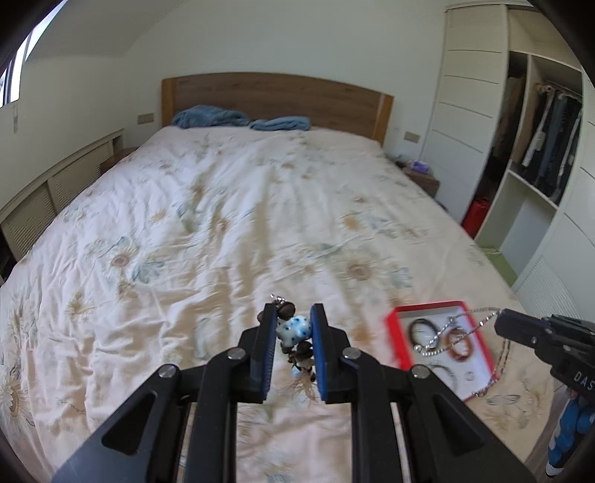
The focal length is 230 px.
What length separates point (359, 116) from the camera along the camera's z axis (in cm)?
156.1

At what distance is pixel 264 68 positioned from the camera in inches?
50.80

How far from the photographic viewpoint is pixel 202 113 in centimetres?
114.8

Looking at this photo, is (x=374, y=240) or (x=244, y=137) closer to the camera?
(x=374, y=240)

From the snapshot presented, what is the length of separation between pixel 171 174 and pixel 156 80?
127.8 centimetres

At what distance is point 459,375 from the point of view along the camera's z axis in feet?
0.970

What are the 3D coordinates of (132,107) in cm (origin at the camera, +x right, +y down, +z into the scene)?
(-137.2, -121.5, 128.0)

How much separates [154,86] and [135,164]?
1.003 metres

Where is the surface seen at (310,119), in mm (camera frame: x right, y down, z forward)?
(123, -1011, 1550)

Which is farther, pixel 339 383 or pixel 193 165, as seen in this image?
pixel 193 165

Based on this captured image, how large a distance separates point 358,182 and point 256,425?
0.918m

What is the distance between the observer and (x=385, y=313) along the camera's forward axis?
1.308 ft

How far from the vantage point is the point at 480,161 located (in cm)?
114.4

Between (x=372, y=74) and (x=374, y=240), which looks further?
(x=372, y=74)

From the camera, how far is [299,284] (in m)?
0.438

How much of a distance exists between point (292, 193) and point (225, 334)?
0.520m

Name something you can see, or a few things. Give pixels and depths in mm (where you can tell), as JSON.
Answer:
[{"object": "red-rimmed jewelry box", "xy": [400, 334], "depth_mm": 328}, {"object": "chain", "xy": [465, 323]}, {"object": "beaded bracelet", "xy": [294, 331]}, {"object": "wardrobe", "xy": [539, 167]}]

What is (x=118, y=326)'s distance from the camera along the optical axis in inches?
10.82
